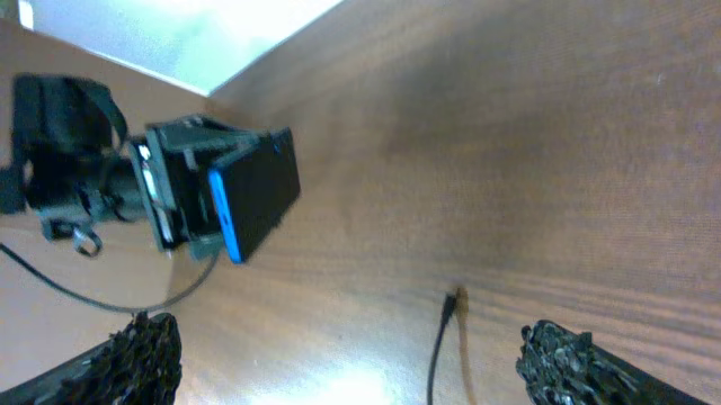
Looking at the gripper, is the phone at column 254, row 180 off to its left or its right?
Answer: left
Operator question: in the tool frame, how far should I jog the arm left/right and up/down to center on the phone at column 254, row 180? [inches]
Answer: 3.2 left and 1.2 down
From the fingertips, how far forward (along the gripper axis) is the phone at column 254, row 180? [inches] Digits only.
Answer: 7.5
